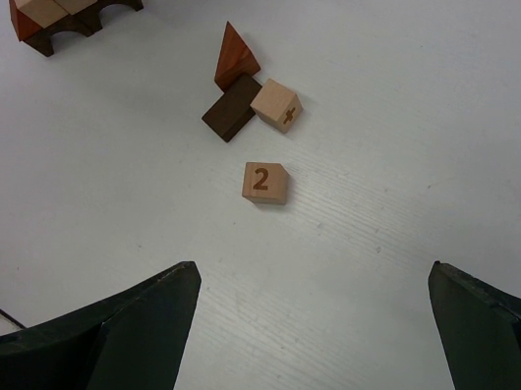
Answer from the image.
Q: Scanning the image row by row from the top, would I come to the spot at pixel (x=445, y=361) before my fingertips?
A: Nope.
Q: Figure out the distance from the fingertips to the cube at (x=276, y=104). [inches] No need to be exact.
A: 8 inches away.
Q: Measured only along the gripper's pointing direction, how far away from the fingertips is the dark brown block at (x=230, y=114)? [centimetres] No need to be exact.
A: Estimated 21 centimetres.
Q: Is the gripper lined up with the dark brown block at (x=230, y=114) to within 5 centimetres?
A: Nope.
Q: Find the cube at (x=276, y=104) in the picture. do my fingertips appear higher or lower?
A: In the picture, the fingertips appear lower than the cube at (x=276, y=104).
